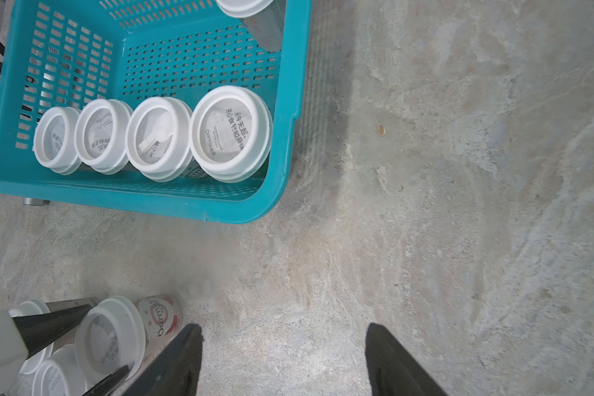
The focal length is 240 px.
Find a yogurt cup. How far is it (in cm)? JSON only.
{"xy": [53, 141], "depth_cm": 29.0}
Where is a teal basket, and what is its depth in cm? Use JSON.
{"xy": [128, 33], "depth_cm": 36.0}
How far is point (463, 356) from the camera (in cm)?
19.0
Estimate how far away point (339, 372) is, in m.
0.22
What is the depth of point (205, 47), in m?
0.32
